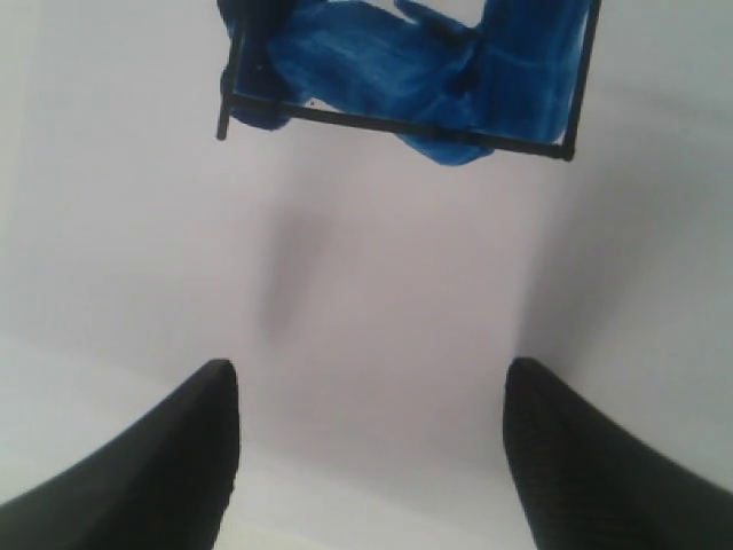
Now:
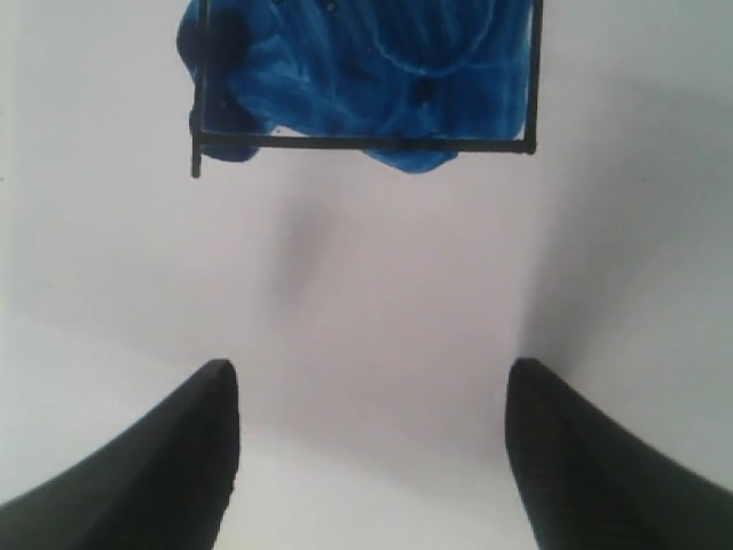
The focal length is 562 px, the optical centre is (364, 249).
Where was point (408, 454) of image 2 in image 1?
[369, 456]
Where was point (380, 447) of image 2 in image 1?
[341, 449]
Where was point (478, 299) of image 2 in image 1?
[439, 295]
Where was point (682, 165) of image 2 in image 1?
[643, 157]
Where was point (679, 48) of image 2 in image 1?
[640, 38]
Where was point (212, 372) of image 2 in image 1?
on the gripper
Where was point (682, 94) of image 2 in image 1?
[643, 85]
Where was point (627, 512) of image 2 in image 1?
on the gripper
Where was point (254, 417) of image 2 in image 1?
hidden
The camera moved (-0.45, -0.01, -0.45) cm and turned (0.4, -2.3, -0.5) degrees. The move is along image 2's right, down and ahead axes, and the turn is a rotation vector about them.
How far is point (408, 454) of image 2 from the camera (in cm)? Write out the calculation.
In image 1: (369, 456)
Lens distortion: small
Without the rotation = (369, 456) rotated by (-0.4, 2.3, 0.5) degrees = (390, 461)
Disparity in x = 390 - 408 = -18 px
Pixels from centre = 390 - 364 = 26 px
Depth = (focal length × move right - pixels from centre × move ahead) / disparity = (562 × (-0.45) - 26 × (-0.45)) / (-18) = (-252.9 - (-11.7)) / (-18) = -241.2 / (-18) = 13.4 cm
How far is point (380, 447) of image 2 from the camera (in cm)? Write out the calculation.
In image 1: (341, 449)
Lens distortion: small
Without the rotation = (341, 449) rotated by (-0.4, 2.3, 0.5) degrees = (362, 453)
Disparity in x = 362 - 380 = -18 px
Pixels from centre = 362 - 364 = -2 px
Depth = (focal length × move right - pixels from centre × move ahead) / disparity = (562 × (-0.45) - (-2) × (-0.45)) / (-18) = (-252.9 - 0.9) / (-18) = -253.8 / (-18) = 14.1 cm
